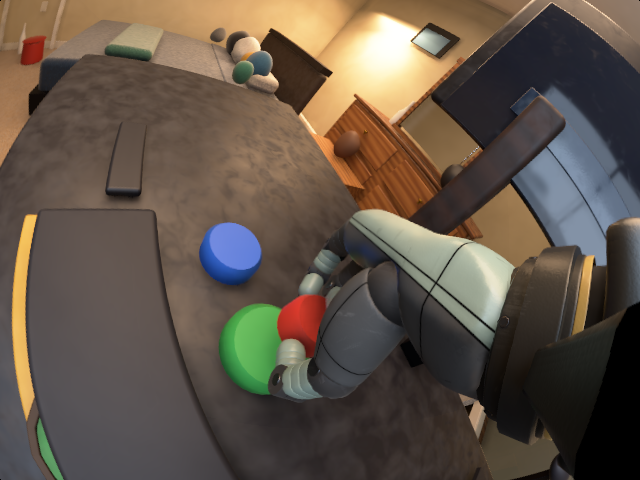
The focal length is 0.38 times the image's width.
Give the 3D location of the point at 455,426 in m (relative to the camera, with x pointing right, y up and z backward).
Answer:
(0.280, -0.385, -0.335)

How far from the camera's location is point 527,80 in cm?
21.0

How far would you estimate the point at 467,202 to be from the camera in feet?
0.999

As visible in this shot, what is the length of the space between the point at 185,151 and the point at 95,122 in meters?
0.178

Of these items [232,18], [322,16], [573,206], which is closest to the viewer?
[573,206]

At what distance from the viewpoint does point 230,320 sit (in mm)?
216

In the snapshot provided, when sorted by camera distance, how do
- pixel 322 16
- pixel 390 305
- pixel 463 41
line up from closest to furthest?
pixel 390 305
pixel 463 41
pixel 322 16

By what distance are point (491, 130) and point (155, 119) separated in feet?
1.829

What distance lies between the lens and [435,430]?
0.302 meters

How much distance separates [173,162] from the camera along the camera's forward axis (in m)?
0.305

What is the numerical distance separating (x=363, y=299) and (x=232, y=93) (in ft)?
2.298

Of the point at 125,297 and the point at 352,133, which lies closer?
the point at 125,297

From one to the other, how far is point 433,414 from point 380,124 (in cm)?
163.8

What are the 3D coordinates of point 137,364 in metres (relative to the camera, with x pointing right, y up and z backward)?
(-0.135, -0.092, -0.125)

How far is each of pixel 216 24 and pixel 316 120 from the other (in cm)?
182.1

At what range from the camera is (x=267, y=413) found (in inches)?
7.70

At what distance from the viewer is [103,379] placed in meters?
0.100

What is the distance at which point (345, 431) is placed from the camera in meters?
0.227

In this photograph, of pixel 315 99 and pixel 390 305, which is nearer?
pixel 390 305

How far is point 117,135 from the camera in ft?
0.790

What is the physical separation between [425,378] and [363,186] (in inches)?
55.28

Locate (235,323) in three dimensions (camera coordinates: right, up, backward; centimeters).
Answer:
(-8.1, -8.0, -21.2)

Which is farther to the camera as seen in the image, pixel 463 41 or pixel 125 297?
pixel 463 41
